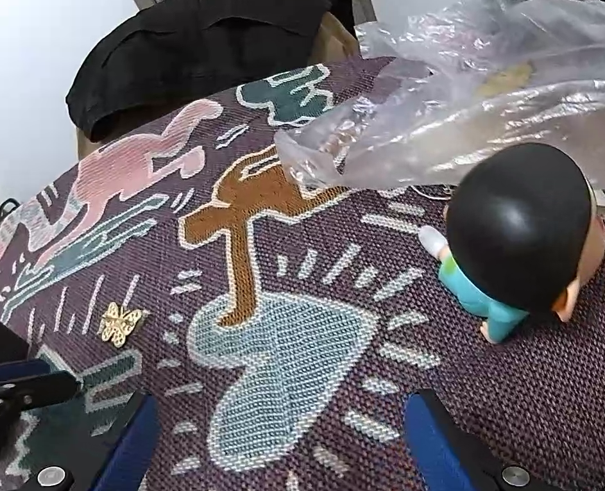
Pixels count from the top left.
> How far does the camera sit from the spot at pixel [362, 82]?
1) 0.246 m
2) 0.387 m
2
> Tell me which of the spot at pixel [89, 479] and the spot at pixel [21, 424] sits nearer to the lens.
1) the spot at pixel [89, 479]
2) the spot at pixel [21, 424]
1
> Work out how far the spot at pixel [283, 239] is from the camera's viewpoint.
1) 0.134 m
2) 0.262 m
2
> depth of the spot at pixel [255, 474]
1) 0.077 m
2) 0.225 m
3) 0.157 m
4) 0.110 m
3
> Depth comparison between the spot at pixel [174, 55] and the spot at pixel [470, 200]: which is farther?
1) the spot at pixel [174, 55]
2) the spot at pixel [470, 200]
1
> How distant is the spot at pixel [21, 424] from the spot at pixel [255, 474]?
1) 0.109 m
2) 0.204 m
2
